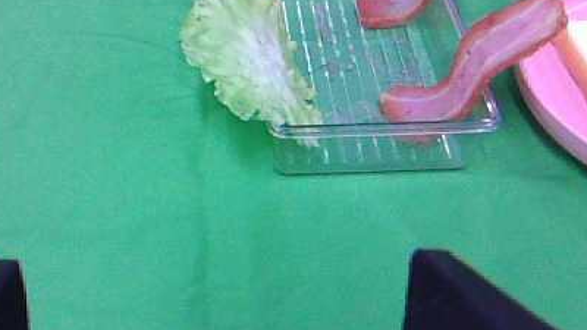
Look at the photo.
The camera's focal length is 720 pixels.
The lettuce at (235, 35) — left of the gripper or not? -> Nope
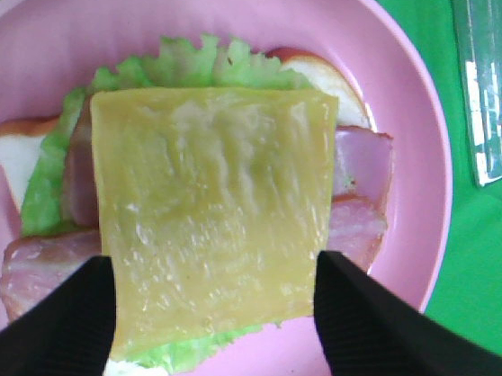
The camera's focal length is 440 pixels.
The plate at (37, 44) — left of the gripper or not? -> Yep
